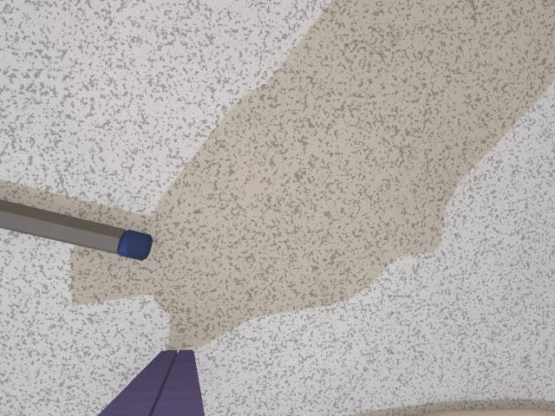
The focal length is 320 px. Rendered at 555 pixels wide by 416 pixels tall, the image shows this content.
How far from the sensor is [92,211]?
0.358 feet

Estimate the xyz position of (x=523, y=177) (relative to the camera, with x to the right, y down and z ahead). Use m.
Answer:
(0.099, -0.012, 0.129)

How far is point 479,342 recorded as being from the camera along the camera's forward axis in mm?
138

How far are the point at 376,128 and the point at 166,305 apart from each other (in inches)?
3.98

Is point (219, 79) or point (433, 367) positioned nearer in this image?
point (219, 79)

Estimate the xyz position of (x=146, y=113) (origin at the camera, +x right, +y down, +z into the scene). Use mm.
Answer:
(-44, -31, 107)

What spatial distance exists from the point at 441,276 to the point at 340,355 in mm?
53

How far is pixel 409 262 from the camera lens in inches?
5.04

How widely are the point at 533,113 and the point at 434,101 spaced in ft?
0.140

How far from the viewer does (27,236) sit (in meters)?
0.107

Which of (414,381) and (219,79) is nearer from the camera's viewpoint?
(219,79)

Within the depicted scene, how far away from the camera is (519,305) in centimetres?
13.8

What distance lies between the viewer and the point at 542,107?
126 mm

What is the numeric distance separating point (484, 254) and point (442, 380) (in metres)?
0.058

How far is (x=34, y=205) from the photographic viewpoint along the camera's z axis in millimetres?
106

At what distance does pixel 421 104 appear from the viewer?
0.119 metres
